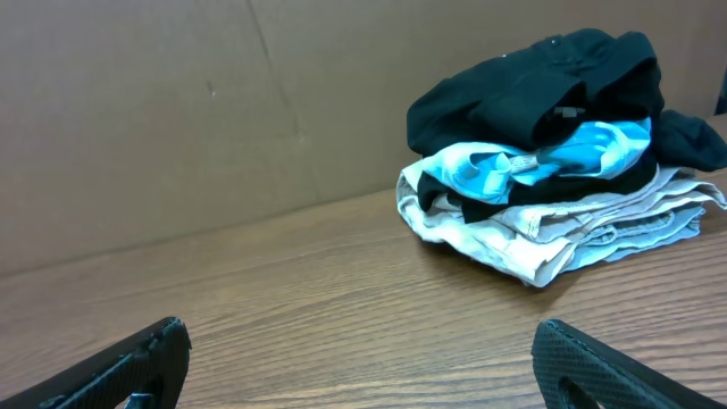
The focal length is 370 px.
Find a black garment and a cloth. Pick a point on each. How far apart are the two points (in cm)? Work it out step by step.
Black garment: at (588, 72), depth ~ 33.8 cm
Cloth: at (478, 168), depth ~ 32.8 cm
Offset in the image plane ~ 14.0 cm
Depth offset = 33.8 - 32.8 = 1.0 cm
Straight-line distance = sqrt(offset in the image plane**2 + depth offset**2) = sqrt(14.0**2 + 1.0**2) = 14.0 cm
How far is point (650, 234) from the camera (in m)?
0.346
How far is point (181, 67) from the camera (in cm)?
53.3
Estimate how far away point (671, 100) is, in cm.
57.2
